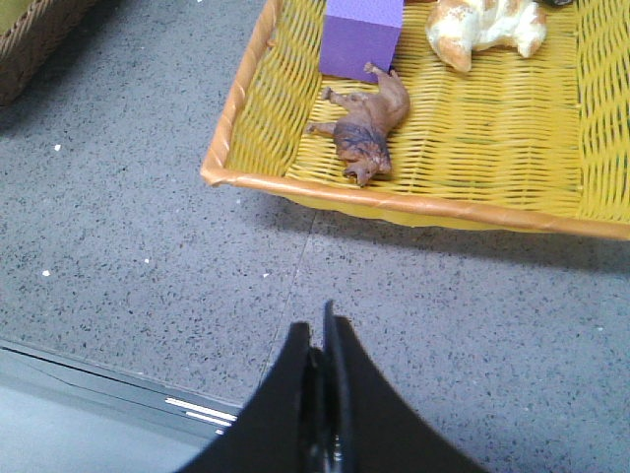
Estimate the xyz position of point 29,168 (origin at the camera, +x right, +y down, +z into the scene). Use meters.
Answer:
(-0.234, -0.047, 0.405)

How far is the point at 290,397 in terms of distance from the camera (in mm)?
80

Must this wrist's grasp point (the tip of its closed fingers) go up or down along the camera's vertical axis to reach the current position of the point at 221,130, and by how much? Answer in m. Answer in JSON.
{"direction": "up", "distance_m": 0.093}

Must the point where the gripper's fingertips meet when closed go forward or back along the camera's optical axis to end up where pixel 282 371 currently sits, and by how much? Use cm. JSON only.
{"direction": "back", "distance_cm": 2.8}

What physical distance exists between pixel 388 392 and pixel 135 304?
0.29 meters

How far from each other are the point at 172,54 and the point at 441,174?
281 millimetres

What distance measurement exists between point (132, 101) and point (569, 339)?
0.39 metres

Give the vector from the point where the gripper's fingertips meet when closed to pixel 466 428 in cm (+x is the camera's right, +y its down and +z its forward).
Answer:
(8.7, 8.6, 16.8)

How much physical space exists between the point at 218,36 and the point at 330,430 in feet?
1.47

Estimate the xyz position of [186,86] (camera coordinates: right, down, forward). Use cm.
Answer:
(-11.4, -12.6, 44.3)

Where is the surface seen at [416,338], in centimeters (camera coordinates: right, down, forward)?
(6.8, 7.3, 31.3)

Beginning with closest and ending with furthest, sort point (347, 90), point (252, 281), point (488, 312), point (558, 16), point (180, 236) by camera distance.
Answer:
point (488, 312)
point (252, 281)
point (180, 236)
point (347, 90)
point (558, 16)

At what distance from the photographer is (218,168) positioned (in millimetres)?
296

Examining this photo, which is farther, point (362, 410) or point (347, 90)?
point (347, 90)

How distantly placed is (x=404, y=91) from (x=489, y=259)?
0.475 feet

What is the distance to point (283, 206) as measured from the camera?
37.0 cm

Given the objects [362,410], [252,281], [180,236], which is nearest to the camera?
[362,410]

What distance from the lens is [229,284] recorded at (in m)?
0.34

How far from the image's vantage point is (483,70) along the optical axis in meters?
0.42

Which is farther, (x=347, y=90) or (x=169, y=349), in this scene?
(x=347, y=90)

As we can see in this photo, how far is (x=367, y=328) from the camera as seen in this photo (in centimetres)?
31.8

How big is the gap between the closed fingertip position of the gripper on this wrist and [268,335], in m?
0.21

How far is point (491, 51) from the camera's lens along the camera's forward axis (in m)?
0.43

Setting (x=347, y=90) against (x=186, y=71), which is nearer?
(x=347, y=90)

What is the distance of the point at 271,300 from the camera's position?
0.33 meters

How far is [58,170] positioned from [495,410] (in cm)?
36.9

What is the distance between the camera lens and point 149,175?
393 mm
